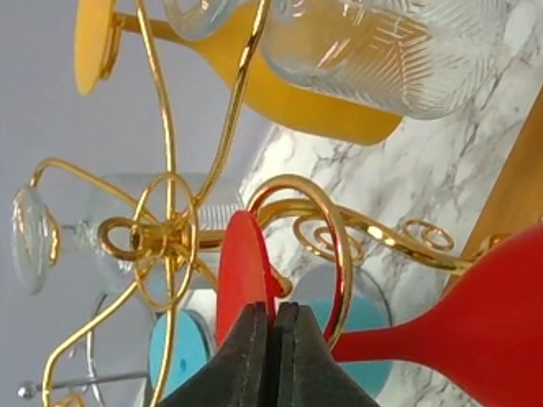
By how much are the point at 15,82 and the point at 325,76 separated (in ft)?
1.532

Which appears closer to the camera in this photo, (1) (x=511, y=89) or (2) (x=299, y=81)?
(2) (x=299, y=81)

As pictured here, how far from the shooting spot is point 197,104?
0.718 metres

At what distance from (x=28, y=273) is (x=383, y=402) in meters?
0.384

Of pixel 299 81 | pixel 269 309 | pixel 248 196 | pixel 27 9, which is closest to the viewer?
pixel 269 309

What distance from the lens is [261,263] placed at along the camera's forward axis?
0.152m

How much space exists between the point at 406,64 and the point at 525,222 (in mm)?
276

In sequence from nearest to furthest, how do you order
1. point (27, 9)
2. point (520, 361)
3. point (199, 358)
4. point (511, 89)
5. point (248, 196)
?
1. point (520, 361)
2. point (199, 358)
3. point (511, 89)
4. point (27, 9)
5. point (248, 196)

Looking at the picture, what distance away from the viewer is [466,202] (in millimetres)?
531

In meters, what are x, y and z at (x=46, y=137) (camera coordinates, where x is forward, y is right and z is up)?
(0.669, -0.227, 0.067)

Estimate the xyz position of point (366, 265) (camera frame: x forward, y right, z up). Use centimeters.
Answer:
(62.7, 9.4, -6.1)

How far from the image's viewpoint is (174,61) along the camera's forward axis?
66.9 cm

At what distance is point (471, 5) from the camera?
0.762 ft

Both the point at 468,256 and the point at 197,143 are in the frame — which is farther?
the point at 197,143

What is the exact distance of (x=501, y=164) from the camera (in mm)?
504

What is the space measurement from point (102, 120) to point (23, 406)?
1.708ft

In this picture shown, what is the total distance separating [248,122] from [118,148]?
5.92 inches

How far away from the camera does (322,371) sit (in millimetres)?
98

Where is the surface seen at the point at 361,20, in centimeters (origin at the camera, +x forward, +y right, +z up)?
(22.0, 3.1, 6.2)

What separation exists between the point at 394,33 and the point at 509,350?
11.6 cm

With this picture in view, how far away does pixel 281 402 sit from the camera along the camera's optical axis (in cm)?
8.8

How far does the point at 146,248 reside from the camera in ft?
0.842

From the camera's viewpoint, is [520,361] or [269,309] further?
[520,361]
